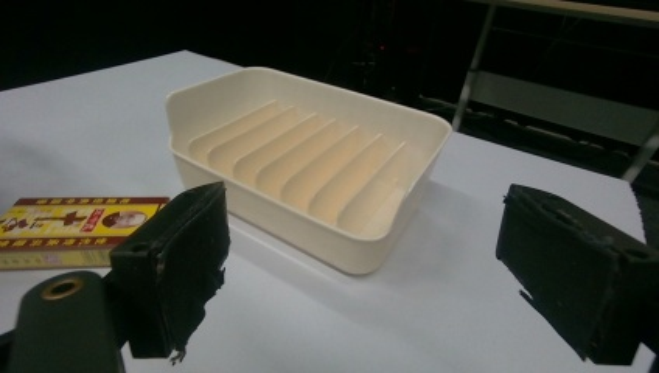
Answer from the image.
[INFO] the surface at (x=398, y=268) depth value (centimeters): 27.9
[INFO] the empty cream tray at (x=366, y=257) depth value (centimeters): 24.7
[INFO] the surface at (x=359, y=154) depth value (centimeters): 30.3
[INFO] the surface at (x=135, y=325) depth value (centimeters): 6.6
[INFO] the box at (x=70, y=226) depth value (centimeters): 25.7
